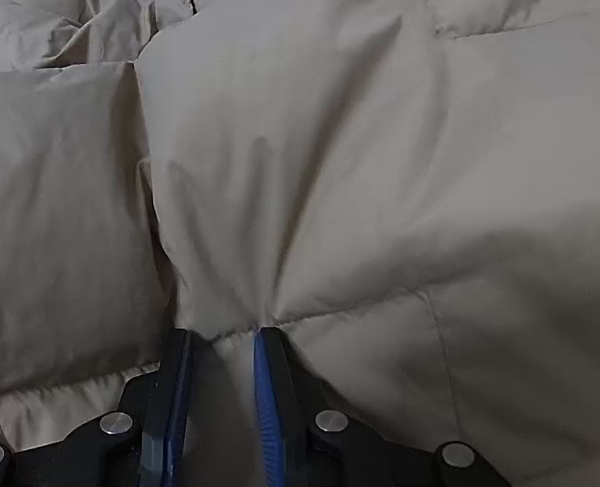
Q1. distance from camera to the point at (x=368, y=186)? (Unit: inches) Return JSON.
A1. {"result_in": 3.6}

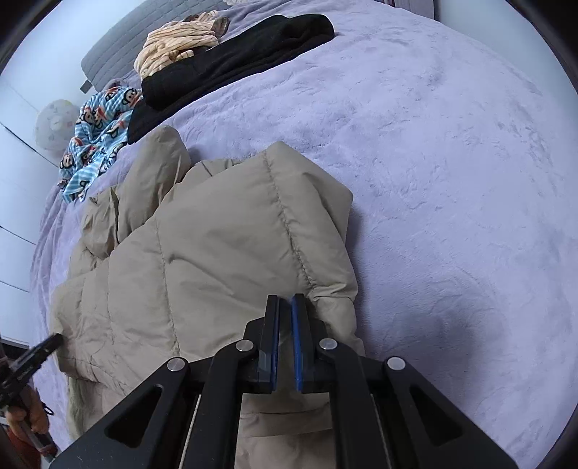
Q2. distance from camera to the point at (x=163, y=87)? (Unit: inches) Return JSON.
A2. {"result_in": 11.9}

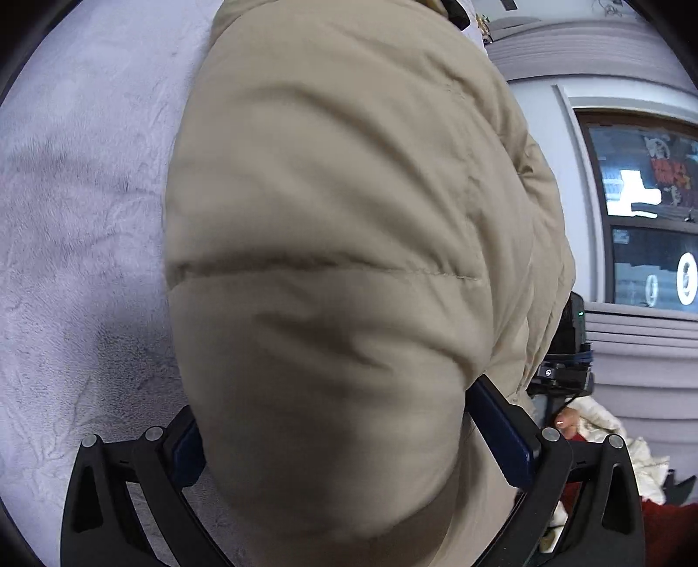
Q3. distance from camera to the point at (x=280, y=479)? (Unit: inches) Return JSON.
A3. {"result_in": 2.5}

